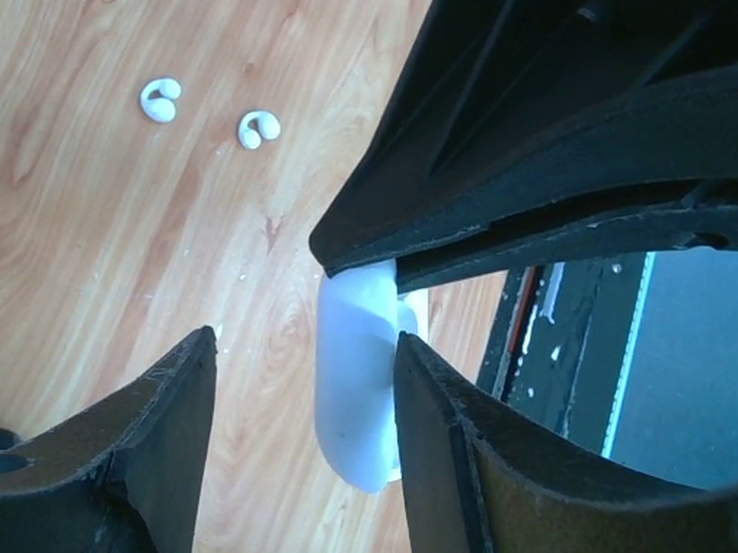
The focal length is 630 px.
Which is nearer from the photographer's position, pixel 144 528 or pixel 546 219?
pixel 144 528

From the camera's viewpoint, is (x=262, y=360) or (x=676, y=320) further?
(x=676, y=320)

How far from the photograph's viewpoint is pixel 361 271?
0.500 feet

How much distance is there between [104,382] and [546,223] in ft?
1.008

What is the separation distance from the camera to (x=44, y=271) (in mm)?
343

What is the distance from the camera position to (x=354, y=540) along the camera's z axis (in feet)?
1.450

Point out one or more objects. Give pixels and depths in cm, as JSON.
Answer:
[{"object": "case", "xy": [354, 387], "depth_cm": 15.0}]

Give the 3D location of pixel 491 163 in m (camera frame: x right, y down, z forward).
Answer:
(0.022, -0.021, 0.119)

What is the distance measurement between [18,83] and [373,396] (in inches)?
12.18

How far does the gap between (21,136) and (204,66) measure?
0.123 meters

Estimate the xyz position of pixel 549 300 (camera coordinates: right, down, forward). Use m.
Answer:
(0.153, 0.020, 0.554)

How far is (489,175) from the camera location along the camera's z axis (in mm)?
118

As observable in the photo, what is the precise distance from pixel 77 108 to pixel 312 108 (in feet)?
0.520

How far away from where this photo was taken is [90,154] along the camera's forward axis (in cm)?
36.0

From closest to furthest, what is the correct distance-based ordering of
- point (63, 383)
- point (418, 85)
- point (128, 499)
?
point (128, 499) → point (418, 85) → point (63, 383)

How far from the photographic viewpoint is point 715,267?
688 mm

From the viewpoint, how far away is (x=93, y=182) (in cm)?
36.0

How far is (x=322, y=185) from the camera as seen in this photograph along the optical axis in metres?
0.443
